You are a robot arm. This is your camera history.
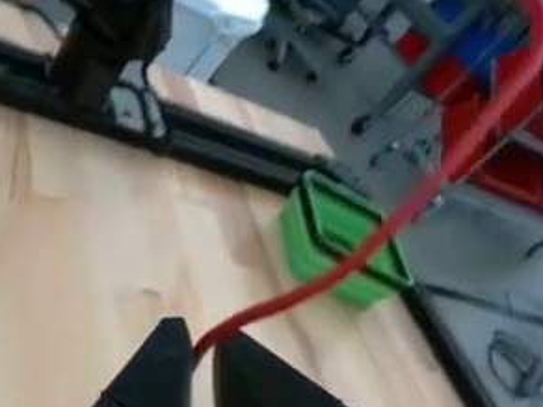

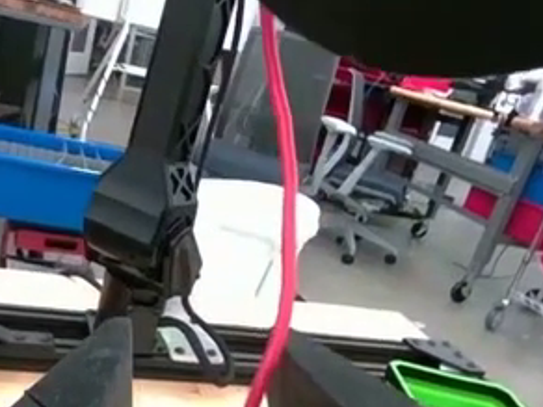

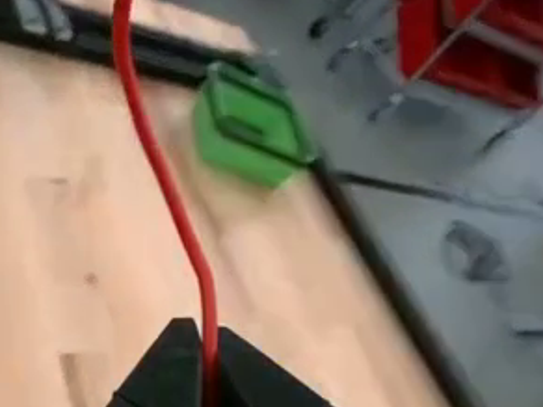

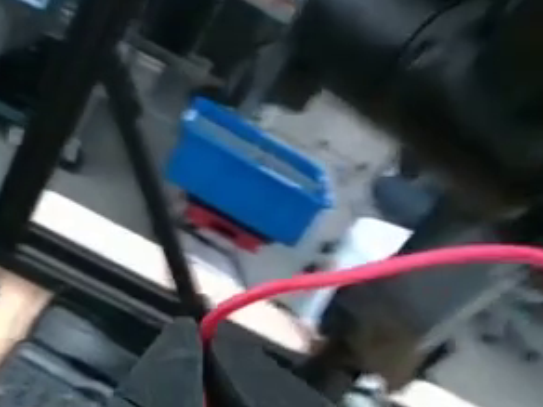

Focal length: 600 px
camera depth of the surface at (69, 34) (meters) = 0.46
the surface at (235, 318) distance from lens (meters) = 0.69
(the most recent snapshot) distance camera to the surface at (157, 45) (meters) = 3.20
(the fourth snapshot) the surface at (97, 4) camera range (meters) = 0.45
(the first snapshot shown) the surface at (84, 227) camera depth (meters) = 0.42
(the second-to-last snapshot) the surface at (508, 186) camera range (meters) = 3.67
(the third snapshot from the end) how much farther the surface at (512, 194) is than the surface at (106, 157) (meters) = 1.29
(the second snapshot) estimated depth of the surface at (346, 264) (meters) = 3.47
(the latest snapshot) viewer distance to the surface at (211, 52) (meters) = 3.22
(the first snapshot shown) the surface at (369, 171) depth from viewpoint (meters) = 3.26
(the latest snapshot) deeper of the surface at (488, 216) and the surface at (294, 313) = surface at (294, 313)
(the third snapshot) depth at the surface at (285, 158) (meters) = 0.61
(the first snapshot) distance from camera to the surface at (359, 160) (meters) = 3.28
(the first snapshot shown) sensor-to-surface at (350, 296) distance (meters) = 0.58
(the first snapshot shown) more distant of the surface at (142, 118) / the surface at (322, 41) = surface at (322, 41)
